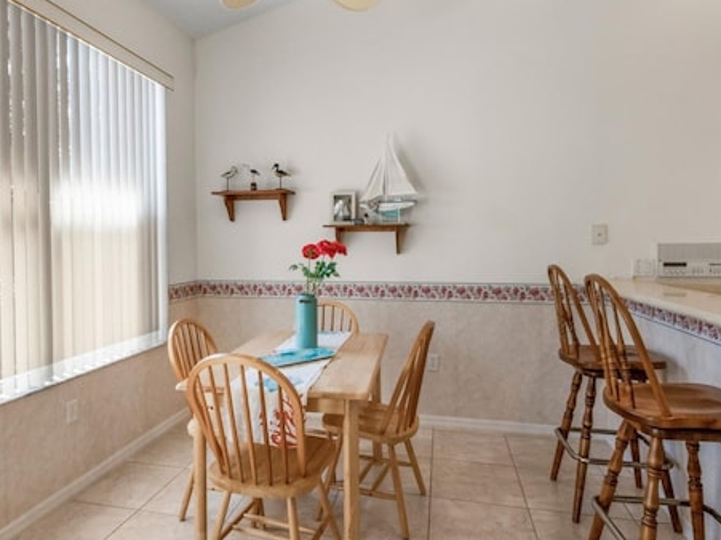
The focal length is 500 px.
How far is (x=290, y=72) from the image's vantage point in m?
3.38

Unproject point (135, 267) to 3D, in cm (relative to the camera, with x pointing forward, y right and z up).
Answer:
(290, -137, 2)

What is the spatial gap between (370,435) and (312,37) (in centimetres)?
263

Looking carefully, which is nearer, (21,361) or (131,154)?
(21,361)

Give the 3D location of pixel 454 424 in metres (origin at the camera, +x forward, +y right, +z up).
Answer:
(3.36, 0.60, -1.01)

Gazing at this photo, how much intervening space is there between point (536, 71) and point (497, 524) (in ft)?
8.38

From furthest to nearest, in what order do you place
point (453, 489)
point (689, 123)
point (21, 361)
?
point (689, 123), point (453, 489), point (21, 361)

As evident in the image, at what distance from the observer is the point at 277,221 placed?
346 centimetres

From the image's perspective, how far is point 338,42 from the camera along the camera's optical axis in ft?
10.9

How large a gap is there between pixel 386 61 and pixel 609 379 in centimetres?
238

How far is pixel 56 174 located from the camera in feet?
7.39

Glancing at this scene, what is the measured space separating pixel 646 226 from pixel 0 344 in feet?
11.3

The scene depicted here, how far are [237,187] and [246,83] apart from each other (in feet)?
2.43

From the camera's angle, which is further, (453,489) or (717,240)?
(717,240)

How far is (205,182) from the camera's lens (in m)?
3.55

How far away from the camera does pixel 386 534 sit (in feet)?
7.07

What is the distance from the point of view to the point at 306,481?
1687mm

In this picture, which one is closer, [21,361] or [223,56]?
[21,361]

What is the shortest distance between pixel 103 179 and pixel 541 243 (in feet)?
8.62

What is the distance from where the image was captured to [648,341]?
272cm

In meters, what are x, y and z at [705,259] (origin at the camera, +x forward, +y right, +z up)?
(3.08, 1.99, 0.07)

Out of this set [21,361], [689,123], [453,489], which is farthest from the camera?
[689,123]

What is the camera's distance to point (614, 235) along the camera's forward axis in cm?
315
